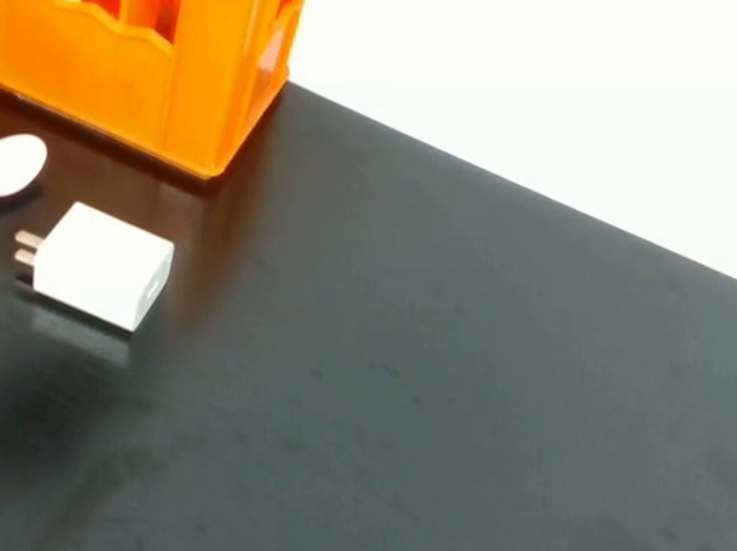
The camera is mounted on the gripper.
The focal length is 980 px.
**Question:** Longest visible extent of the white adapter near (98, 264) in mm?
**Answer:** roughly 73 millimetres

**Question:** How wide is the white adapter near (98, 264), so I know how far to open the claw in mm?
**Answer:** roughly 51 millimetres

**Question:** If you measured straight from the white adapter near (98, 264) to the spoon near (0, 166) with a ruler, what would you get in mm?
**Answer:** roughly 100 millimetres

